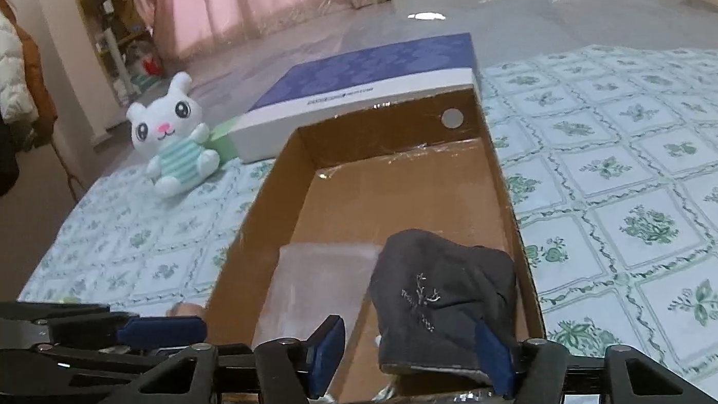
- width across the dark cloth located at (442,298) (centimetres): 9.1
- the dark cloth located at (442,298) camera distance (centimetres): 23.2
